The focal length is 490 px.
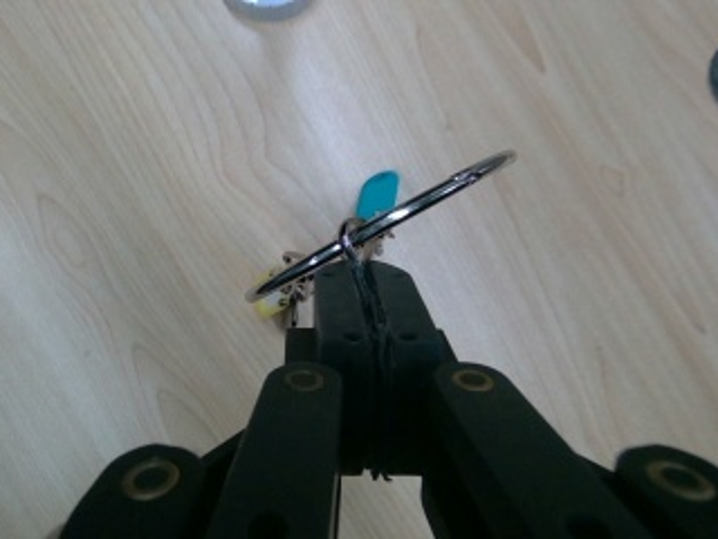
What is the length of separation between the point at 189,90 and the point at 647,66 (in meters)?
0.259

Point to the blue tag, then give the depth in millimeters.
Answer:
(378, 194), 271 millimeters

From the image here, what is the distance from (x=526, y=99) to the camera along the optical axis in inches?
11.16

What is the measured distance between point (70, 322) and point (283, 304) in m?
0.116

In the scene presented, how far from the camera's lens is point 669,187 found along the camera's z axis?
0.295 m

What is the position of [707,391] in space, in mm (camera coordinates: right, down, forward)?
(201, 71, 300)

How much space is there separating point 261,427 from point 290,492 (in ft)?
0.039

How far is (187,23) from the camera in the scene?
0.259 m

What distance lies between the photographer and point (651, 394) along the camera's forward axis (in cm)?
29.6

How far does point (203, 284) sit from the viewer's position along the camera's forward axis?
0.857 feet

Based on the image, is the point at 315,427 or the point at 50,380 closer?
the point at 315,427

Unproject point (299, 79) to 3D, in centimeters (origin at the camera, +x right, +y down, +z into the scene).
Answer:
(-3.3, -10.5, 26.7)

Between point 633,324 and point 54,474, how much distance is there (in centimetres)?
33.6

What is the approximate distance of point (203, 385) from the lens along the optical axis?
0.262m

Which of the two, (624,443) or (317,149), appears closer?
(317,149)

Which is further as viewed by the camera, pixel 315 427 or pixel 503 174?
pixel 503 174

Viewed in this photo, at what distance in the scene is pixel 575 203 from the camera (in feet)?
0.945

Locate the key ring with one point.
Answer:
(380, 225)

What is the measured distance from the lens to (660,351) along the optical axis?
0.296 meters
